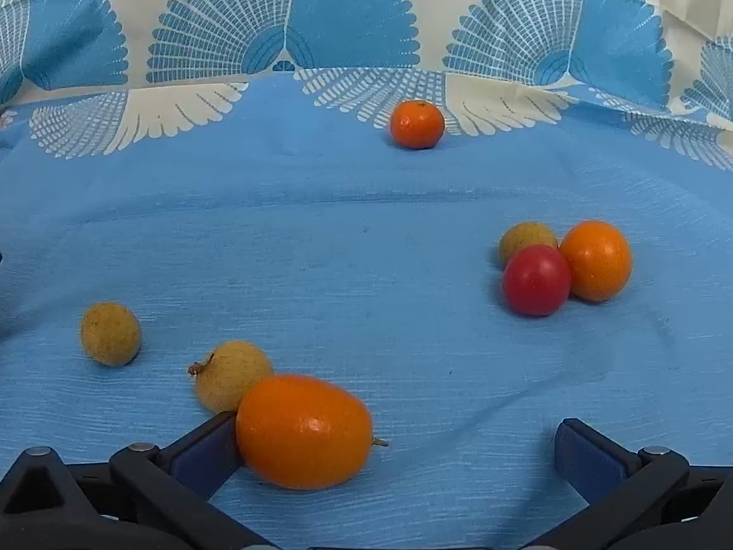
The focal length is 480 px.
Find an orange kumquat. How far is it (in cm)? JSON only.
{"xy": [305, 432], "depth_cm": 12.3}
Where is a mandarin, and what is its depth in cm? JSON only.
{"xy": [416, 124], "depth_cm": 30.6}
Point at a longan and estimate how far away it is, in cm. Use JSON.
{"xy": [524, 239], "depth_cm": 21.6}
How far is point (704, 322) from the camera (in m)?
0.20
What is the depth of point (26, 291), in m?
0.19
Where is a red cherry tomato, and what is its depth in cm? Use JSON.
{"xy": [535, 280], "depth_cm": 19.5}
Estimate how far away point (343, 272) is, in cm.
21.4
